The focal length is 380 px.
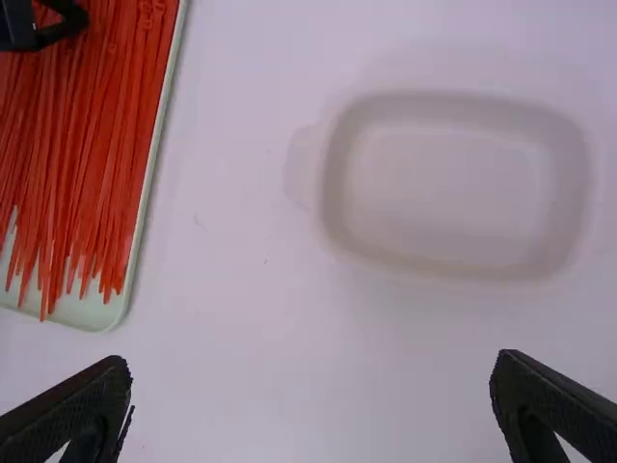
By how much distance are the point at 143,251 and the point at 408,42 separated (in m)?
0.302

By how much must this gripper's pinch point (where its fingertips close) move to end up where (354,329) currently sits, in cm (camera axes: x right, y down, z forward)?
(3.6, 4.3, 22.0)

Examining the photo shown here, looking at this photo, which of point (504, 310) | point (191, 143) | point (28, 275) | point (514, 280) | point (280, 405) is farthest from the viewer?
point (28, 275)

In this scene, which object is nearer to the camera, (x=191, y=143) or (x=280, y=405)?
(x=280, y=405)

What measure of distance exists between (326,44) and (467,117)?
13.7 centimetres

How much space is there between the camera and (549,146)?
0.921 feet

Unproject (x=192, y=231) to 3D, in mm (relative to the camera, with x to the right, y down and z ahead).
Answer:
(-108, -4, 347)

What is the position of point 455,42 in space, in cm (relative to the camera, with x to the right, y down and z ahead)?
(12.0, -16.0, 31.0)

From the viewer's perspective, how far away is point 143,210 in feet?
1.153

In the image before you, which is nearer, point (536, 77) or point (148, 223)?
point (536, 77)

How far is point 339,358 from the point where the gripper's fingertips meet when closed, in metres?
0.232

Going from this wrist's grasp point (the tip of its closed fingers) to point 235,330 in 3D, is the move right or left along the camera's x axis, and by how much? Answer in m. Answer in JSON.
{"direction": "left", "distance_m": 0.066}

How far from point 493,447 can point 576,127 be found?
9.61 inches

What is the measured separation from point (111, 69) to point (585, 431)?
425 millimetres

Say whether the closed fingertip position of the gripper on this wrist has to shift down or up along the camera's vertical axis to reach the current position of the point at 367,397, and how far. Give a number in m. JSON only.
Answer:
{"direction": "down", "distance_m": 0.098}

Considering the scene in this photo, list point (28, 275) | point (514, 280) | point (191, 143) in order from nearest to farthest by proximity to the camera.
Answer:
point (514, 280), point (191, 143), point (28, 275)

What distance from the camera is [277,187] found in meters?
0.334

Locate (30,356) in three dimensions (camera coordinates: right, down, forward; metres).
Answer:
(-0.280, 0.121, 0.375)

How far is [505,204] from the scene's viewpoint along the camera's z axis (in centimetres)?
29.4

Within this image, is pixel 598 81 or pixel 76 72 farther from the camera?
pixel 76 72

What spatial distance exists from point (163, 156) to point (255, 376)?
21.9cm

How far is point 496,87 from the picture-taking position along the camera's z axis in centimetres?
30.2

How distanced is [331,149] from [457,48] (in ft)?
0.452

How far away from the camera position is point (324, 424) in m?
0.316

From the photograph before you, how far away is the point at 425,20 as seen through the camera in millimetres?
315

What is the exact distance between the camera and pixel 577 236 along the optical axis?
0.835 feet

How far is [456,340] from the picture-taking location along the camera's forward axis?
299 mm
